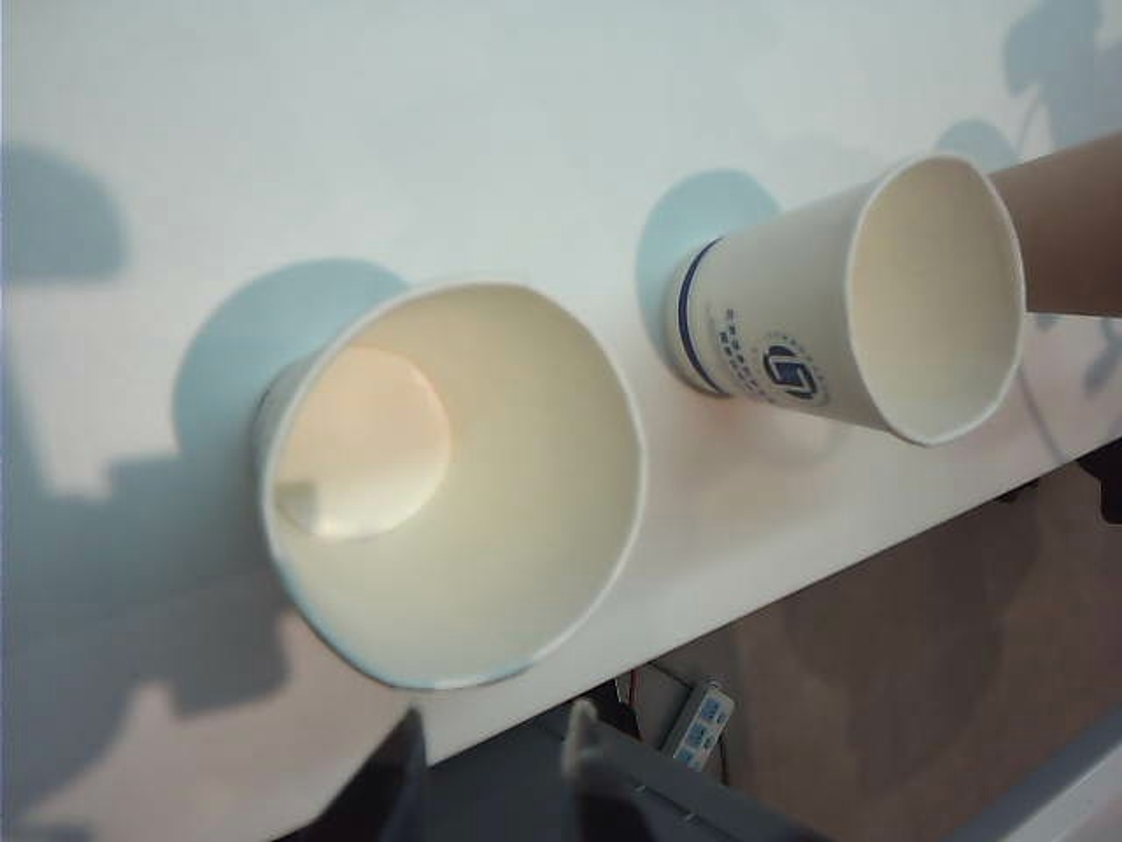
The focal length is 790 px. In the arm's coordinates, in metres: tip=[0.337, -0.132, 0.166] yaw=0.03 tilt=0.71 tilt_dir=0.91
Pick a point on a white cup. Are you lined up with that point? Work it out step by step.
White cup: at (914, 264)
Where the gripper would land if lowered straight down: (378, 639)
Error right in the picture: about 0.161 m
Error up in the picture: about 0.090 m
Picture right, in the arm's axes = (cos(yaw), sin(yaw)) = (cos(0.03), sin(0.03)) = (1.000, 0.030)
Picture up, in the arm's axes = (-sin(yaw), cos(yaw)) = (-0.030, 1.000)
Move = error right * picture right + error up * picture up = 0.161 * (1.000, 0.030) + 0.090 * (-0.030, 1.000) = (0.158, 0.095) m
Goal = tip + move = (0.337, -0.132) + (0.158, 0.095) = (0.495, -0.037) m
Length of the move = sqrt(0.158^2 + 0.095^2) = 0.184 m
Lined up (within 0.02 m)? 0.184 >= 0.02, so no
